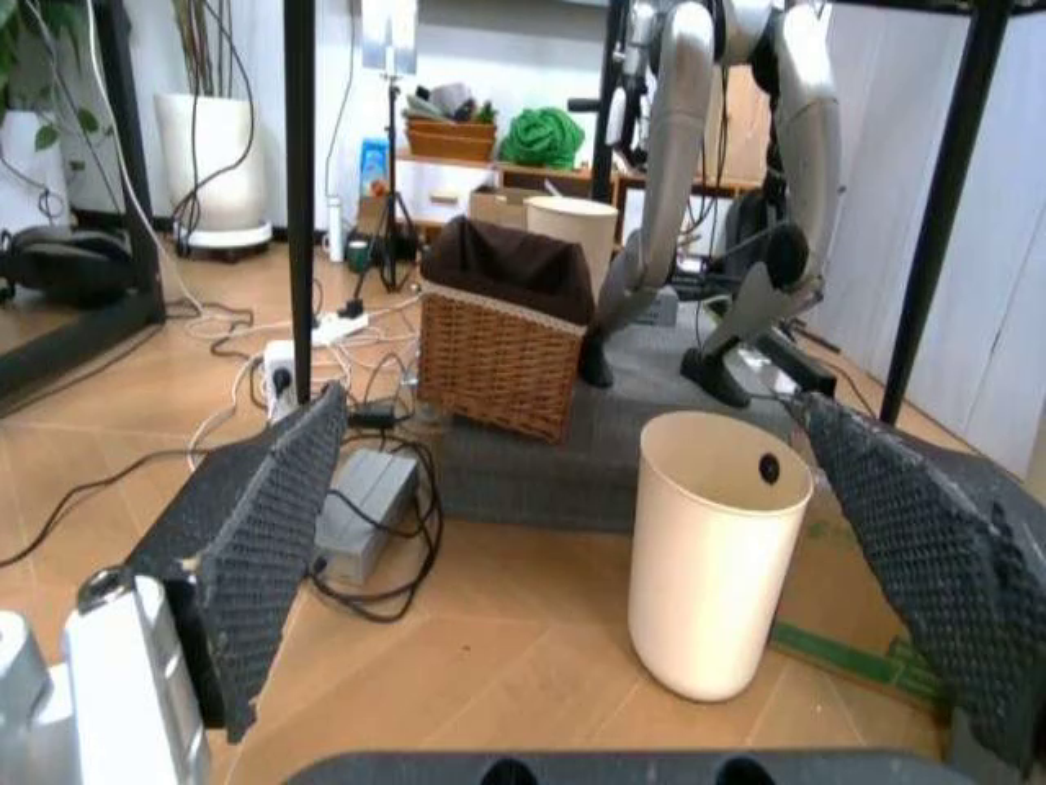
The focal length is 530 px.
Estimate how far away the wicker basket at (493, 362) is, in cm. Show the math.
Physical span ≈ 28.7 cm
Opposite edges: (423, 343), (572, 384)
Apparent span = √((572 − 423)² + (384 − 343)²) = 155 px
Depth = focal length × physical span ÷ apparent span = 530 × 28.7 ÷ 155 = 98.1 cm
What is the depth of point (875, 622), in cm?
75.8
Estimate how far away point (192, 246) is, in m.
2.25
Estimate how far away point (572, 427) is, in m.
1.09
